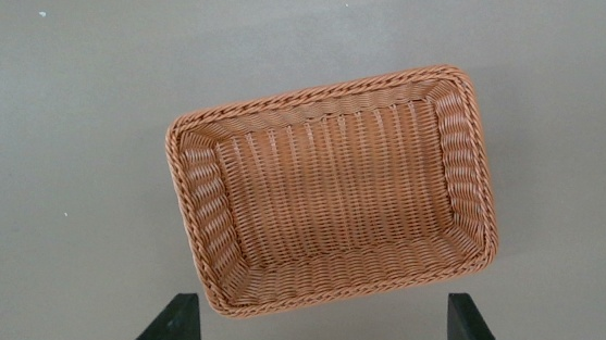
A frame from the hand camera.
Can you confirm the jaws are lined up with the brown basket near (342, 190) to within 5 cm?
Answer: Yes
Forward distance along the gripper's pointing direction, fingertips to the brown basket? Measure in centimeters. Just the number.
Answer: 33.2
